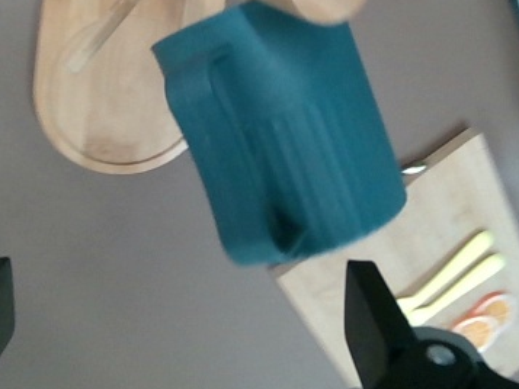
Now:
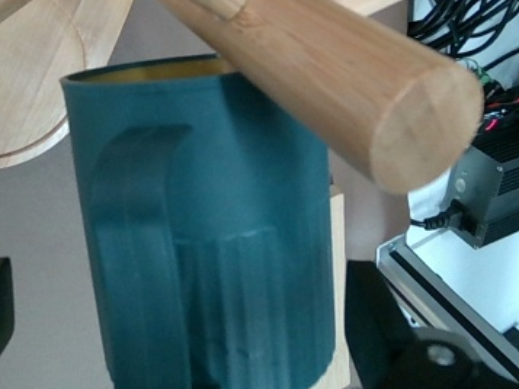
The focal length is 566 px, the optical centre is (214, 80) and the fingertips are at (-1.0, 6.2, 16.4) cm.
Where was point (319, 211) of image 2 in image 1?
[351, 90]
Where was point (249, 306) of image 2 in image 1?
[307, 162]
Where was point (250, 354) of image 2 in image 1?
[319, 198]
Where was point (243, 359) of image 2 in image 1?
[313, 201]
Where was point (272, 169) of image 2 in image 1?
[297, 61]
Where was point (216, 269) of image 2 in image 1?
[275, 139]
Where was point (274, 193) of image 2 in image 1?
[304, 79]
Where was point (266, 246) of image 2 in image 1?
[307, 114]
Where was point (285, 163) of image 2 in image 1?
[307, 55]
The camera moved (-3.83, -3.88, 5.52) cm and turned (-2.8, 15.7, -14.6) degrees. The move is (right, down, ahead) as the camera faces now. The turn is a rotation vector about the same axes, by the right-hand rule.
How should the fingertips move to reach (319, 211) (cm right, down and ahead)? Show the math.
In image 1: (351, 90)
Lens distortion: small
With the camera's turn undone = (351, 90) rotated by (2.8, -15.7, 14.6) degrees = (192, 76)
Parallax in y = 76 - 211 = -135 px
Pixels from centre = 76 - 80 = -4 px
Depth = (focal length * move down - pixels from centre * move ahead) / parallax = (566 * (-3.88) - (-4) * 5.52) / (-135) = (-2196.08 - (-22.08)) / (-135) = -2174 / (-135) = 16.1 cm
Right of the camera = (x - centre x) * depth / focal length = (319 - 214) * 16.1 / 566 = 3.0 cm
Down from the camera = (y - centre y) * depth / focal length = (211 - 80) * 16.1 / 566 = 3.7 cm
From the fingertips = (right, down, depth) - fingertips = (3.0, 3.7, 16.1) - (-1.0, 6.2, 16.4) = (4.0, -2.5, -0.3) cm
Between the fingers? no
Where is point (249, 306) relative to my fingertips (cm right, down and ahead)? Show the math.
In image 1: (307, 162)
Lens distortion: small
With the camera's turn undone = (307, 162) rotated by (2.8, -15.7, 14.6) degrees = (132, 135)
Parallax in y = 135 - 306 = -171 px
Pixels from centre = 135 - 80 = 55 px
Depth = (focal length * move down - pixels from centre * move ahead) / parallax = (566 * (-3.88) - 55 * 5.52) / (-171) = (-2196.08 - 303.6) / (-171) = -2499.68 / (-171) = 14.6 cm
Right of the camera = (x - centre x) * depth / focal length = (249 - 214) * 14.6 / 566 = 0.9 cm
Down from the camera = (y - centre y) * depth / focal length = (306 - 80) * 14.6 / 566 = 5.8 cm
From the fingertips = (right, down, depth) - fingertips = (0.9, 5.8, 14.6) - (-1.0, 6.2, 16.4) = (1.9, -0.4, -1.8) cm
Between the fingers? yes
